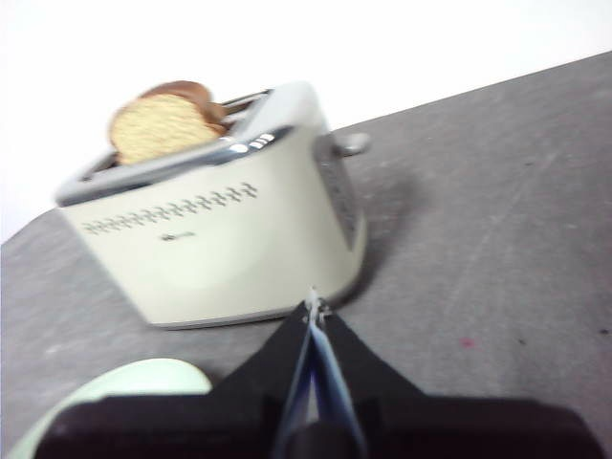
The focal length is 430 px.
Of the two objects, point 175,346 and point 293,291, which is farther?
point 175,346

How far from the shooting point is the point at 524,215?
41.8 centimetres

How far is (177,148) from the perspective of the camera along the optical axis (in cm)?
36.2

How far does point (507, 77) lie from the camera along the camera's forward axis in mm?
699

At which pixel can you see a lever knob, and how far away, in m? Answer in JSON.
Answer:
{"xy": [349, 144], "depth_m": 0.395}

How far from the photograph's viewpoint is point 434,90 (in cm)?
72.8

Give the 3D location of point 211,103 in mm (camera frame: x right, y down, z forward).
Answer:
(-88, -108, 373)

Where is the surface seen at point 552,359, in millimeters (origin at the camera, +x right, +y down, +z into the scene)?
(161, 88, 292)

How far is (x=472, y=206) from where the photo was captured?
45.8 cm

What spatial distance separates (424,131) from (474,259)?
0.31m

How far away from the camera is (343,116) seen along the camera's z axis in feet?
2.55

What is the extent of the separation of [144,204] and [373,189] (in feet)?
1.00

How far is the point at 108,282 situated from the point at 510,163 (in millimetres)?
547

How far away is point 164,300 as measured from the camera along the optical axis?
41.7cm

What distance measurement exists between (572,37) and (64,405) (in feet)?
2.66

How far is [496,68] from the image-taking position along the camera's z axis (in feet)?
2.28

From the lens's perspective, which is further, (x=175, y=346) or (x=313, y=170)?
(x=175, y=346)
